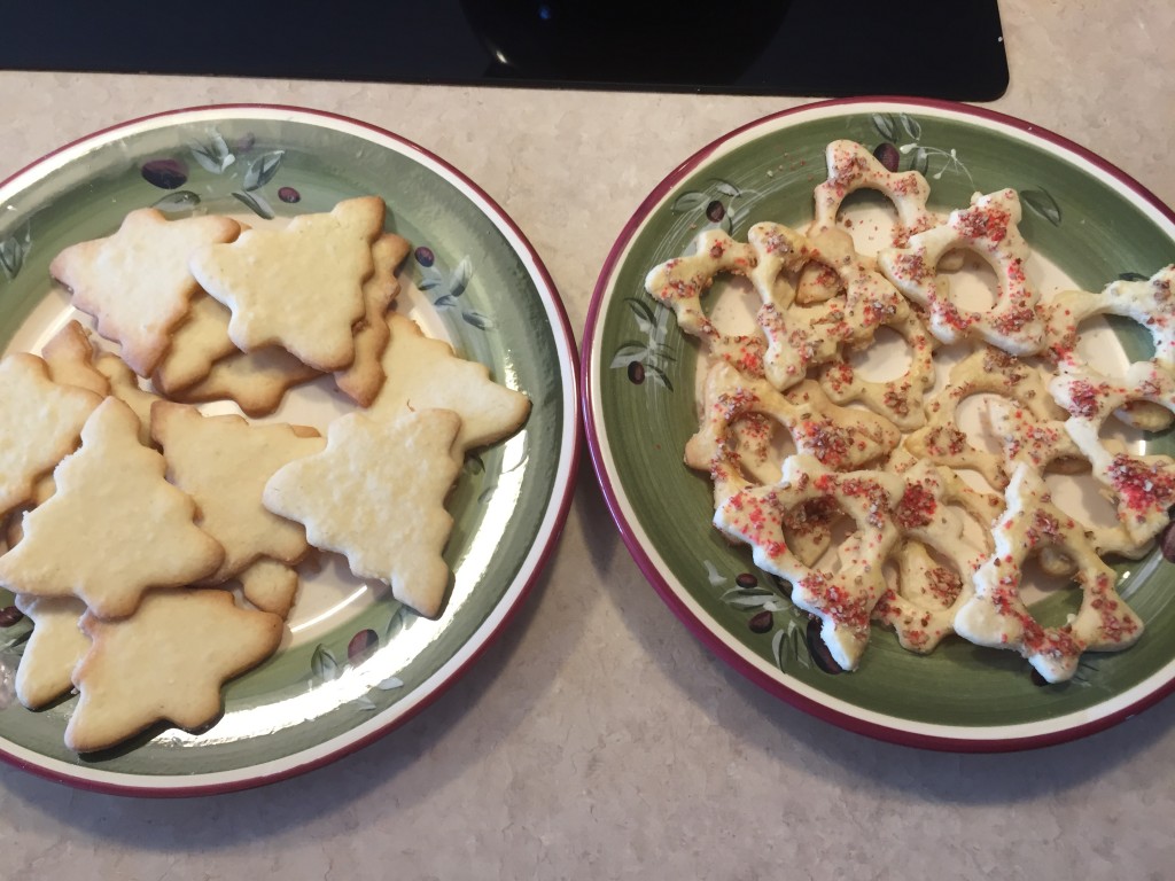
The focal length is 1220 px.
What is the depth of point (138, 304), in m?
0.548
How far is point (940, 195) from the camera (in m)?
0.587
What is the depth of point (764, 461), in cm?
53.9
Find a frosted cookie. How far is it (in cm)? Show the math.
Position in the image: (1011, 609)
Edge pixels: (1009, 483), (1076, 669)
Apparent size = sqrt((1076 - 1009)^2 + (669 - 483)^2) = 198 px
Actual size: about 8.2 cm
Distance = focal length * actual size / apparent size = 1220 * 8.2 / 198 = 50.5 cm
